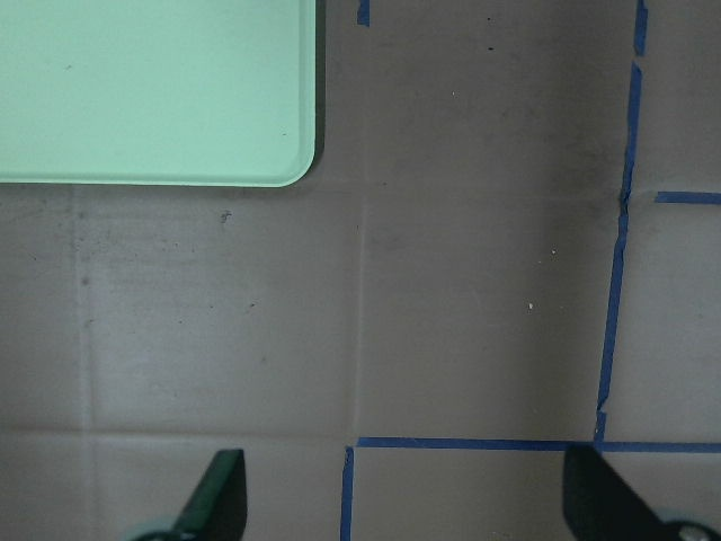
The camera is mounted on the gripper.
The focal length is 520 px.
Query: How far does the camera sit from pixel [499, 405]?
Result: 49.5 centimeters
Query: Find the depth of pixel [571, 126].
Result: 45.6 centimeters
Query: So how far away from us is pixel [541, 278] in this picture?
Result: 47.7 centimeters
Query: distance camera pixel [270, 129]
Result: 44.9 centimeters
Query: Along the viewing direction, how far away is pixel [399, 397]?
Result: 49.1 centimeters
